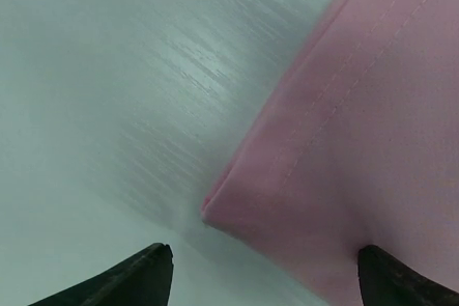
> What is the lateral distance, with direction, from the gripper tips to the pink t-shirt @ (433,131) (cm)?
right 5.2 cm
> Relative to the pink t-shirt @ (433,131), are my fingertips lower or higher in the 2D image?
lower
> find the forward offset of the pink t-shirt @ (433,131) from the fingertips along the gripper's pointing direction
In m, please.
approx. 0.013 m
